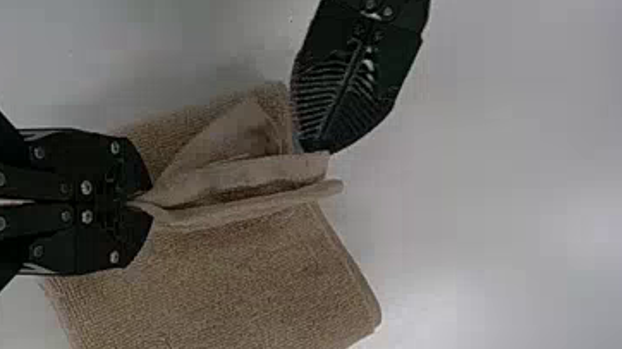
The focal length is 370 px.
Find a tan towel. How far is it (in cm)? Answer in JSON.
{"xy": [239, 301], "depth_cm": 25.2}
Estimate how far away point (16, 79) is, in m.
0.22
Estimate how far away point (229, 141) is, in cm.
23.8
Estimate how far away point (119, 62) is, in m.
0.24
